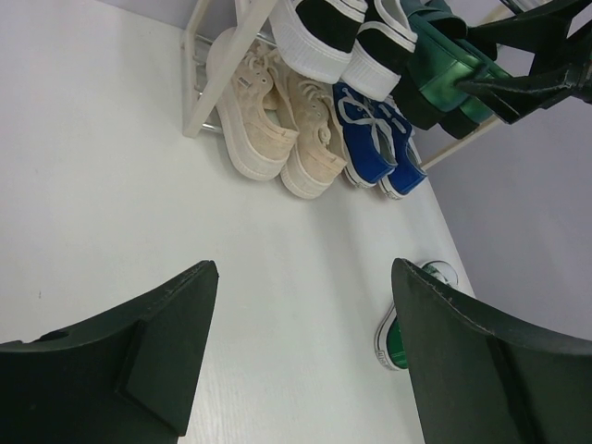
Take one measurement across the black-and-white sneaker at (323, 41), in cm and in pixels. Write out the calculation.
Actual span ≈ 8.0 cm
Edge pixels: (276, 41), (354, 41)
Span in pixels = 354 - 276 = 78 px
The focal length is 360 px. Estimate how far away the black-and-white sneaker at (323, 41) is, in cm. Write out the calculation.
Distance from the camera = focal length * actual span / span in pixels = 360 * 8.0 / 78 = 36.9 cm
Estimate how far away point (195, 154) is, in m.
0.502
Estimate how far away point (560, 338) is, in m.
0.070
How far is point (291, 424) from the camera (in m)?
0.420
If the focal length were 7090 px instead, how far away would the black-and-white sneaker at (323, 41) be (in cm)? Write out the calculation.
Distance from the camera = focal length * actual span / span in pixels = 7090 * 8.0 / 78 = 727.2 cm
